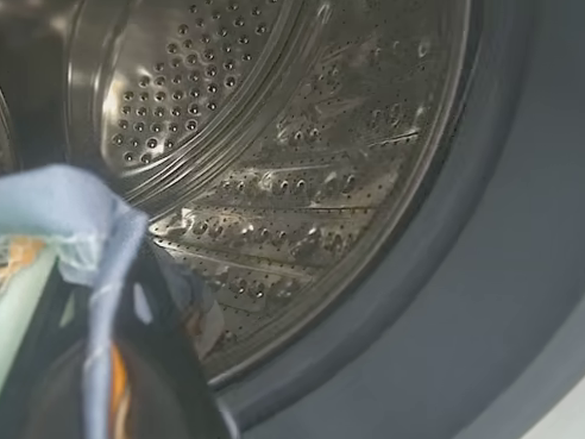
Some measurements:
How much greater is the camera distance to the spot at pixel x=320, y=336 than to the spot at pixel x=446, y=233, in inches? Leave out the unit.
1.8
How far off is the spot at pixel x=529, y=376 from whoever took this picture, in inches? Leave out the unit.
7.5
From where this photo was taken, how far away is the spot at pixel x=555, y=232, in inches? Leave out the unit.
7.0
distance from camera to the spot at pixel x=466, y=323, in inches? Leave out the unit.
8.2
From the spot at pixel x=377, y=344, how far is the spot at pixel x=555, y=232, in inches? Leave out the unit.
3.3
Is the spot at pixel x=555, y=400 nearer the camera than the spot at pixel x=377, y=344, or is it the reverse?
spot at pixel x=555, y=400
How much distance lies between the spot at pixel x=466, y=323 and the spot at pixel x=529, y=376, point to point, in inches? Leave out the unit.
0.9
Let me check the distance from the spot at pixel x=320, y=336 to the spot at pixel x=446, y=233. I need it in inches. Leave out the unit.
2.9
